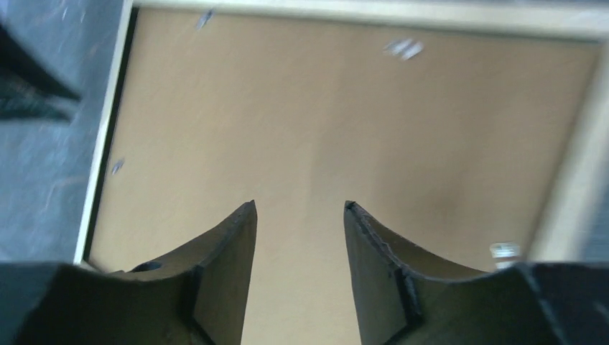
Q: need to line the fingers up with the thin brown board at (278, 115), which way, left or right? Answer in JSON.
A: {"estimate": "left"}
